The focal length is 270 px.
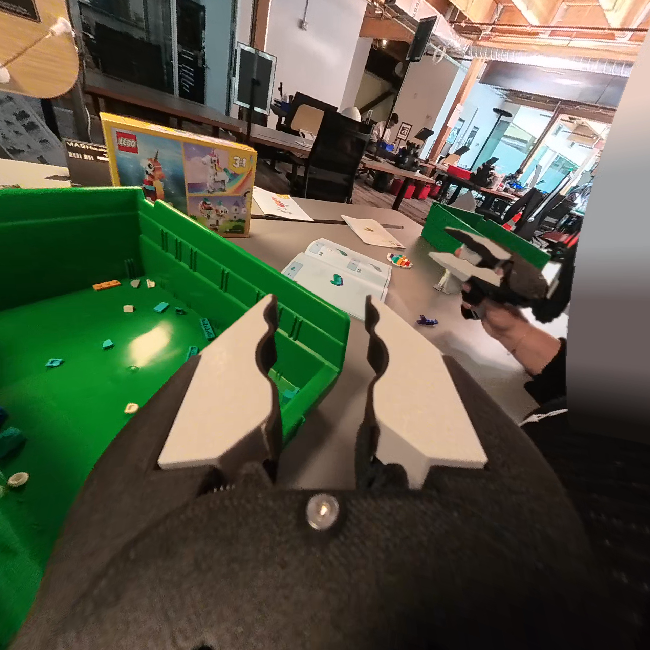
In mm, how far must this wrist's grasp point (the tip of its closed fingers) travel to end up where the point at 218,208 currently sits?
384

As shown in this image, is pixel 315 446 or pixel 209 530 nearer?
pixel 209 530

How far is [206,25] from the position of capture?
4.64 metres

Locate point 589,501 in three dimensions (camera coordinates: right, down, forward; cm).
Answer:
(18.2, 12.1, 18.7)

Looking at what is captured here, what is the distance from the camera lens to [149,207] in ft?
0.96

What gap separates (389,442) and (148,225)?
13.72 inches

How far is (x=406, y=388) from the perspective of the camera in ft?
0.27

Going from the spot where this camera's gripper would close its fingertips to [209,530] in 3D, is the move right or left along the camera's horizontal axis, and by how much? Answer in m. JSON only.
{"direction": "left", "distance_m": 0.020}

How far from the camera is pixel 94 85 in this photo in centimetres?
157.3

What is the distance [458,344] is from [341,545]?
0.45 m

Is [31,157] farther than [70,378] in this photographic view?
Yes

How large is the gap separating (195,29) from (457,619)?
23.259 ft

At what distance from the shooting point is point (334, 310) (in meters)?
0.23

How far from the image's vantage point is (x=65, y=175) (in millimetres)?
482

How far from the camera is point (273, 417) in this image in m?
0.07

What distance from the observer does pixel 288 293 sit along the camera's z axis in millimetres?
244

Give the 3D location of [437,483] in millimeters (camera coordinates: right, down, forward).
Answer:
(25, 35, 61)

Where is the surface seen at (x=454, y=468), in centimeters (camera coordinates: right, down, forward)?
(2.9, 3.2, 6.1)

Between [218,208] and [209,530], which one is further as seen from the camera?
[218,208]

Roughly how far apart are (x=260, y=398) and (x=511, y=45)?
782.2 cm

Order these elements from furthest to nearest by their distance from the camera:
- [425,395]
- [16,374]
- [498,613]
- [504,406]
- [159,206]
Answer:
[504,406]
[159,206]
[16,374]
[425,395]
[498,613]

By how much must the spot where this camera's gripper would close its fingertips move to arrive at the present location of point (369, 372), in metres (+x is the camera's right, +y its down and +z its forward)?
(0.054, 0.073, 0.181)

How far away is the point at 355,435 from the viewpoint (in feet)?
0.85

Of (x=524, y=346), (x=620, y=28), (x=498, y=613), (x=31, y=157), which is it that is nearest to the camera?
(x=498, y=613)

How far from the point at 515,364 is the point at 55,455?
56.7 centimetres

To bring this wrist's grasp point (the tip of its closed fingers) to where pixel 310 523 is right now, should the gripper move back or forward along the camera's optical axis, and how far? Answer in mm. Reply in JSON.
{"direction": "back", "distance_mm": 103}
